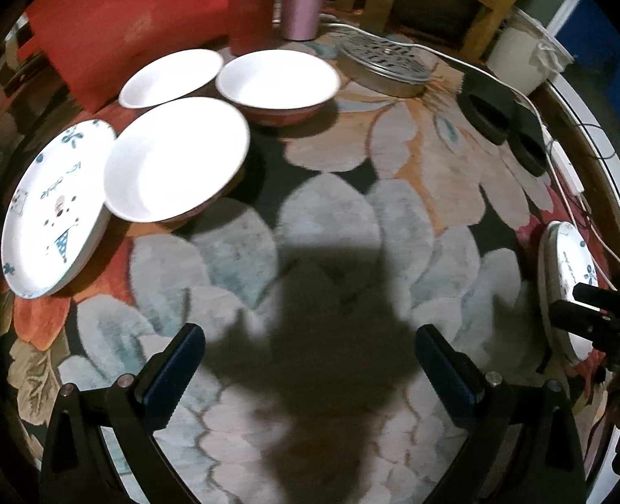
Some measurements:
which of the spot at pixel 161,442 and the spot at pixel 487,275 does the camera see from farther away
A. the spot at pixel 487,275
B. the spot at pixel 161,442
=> A
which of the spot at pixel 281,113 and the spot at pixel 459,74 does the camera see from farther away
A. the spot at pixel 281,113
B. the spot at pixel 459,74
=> B
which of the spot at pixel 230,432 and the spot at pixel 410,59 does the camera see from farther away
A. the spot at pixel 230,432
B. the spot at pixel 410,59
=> B
